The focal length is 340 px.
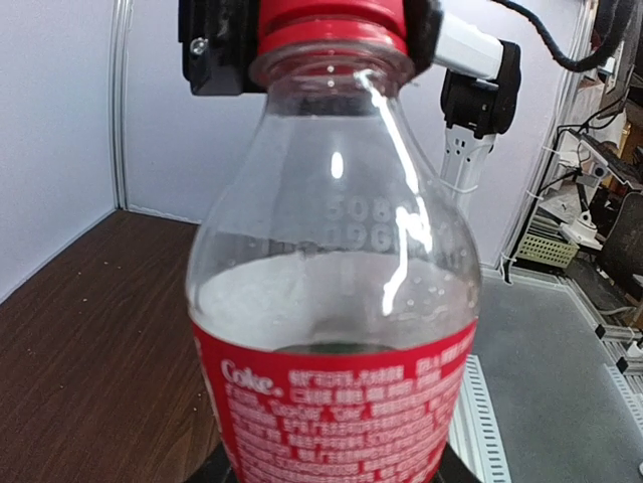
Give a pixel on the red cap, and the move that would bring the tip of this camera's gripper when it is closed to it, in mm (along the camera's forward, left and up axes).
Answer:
(332, 20), offset (-36, 1, 99)

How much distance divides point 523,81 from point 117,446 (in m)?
0.92

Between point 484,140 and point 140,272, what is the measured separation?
1.996ft

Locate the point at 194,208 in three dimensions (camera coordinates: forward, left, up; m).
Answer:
(0.790, 0.337, 0.107)

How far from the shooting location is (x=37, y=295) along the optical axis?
0.44 metres

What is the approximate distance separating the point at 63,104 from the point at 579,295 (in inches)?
52.36

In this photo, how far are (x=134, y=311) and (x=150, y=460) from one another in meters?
0.26

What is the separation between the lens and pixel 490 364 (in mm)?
502

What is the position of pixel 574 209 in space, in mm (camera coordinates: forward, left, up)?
(1112, -984, 169)

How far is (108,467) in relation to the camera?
26.1 centimetres

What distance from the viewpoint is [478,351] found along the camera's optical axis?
0.53m

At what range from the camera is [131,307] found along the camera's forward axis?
1.569 feet

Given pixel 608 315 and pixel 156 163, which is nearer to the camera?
pixel 156 163

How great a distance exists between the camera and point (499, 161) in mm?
668

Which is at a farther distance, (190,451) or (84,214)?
(84,214)

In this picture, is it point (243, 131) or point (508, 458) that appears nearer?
point (508, 458)

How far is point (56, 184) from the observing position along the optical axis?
0.54m

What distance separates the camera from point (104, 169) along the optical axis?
698mm
